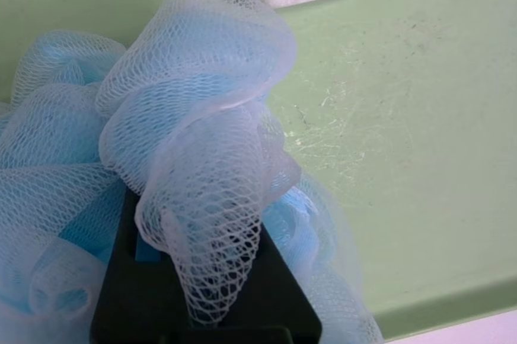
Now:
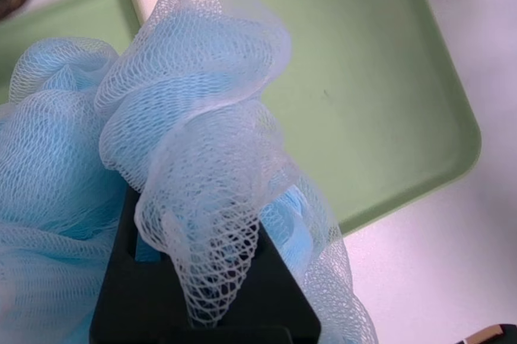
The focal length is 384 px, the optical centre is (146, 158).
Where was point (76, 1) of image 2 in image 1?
out of view
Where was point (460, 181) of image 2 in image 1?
out of view
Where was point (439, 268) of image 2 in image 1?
out of view
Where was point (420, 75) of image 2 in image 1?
out of view
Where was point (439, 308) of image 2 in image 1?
out of view
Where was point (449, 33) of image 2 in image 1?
out of view
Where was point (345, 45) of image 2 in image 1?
out of view
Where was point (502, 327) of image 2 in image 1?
out of view
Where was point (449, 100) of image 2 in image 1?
out of view
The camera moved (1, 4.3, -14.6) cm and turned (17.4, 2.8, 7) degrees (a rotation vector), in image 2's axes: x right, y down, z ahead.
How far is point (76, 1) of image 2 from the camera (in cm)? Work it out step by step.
Match in image 1: out of view, so can't triangulate
Depth ~ 30.8 cm
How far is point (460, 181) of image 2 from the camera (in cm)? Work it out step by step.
Match in image 1: out of view, so can't triangulate
Depth ~ 33.9 cm
